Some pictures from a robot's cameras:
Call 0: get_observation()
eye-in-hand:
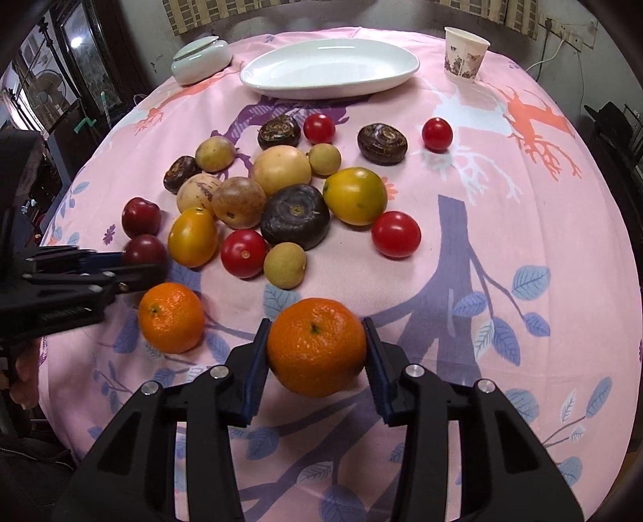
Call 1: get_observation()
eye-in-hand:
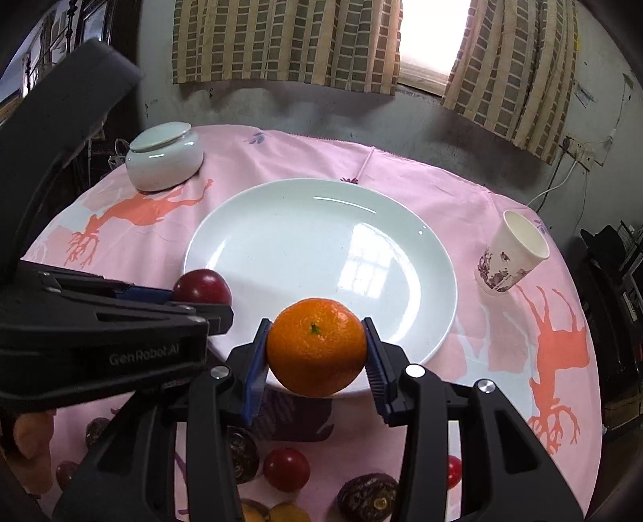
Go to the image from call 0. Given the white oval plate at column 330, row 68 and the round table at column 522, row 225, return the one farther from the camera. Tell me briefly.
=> The white oval plate.
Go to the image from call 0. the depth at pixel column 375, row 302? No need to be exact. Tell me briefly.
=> Looks like 15 cm.
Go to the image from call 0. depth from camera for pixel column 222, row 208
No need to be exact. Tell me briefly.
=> Looks like 16 cm.
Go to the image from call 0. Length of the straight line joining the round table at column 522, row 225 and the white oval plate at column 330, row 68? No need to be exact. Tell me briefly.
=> Close to 33 cm.
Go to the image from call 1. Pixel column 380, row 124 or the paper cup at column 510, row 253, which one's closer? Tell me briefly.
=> Should be the paper cup at column 510, row 253.
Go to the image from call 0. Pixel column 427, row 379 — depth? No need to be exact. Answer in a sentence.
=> The depth is 7 cm.
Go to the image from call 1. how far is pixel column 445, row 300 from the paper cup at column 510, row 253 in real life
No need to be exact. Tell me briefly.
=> 9 cm or so.
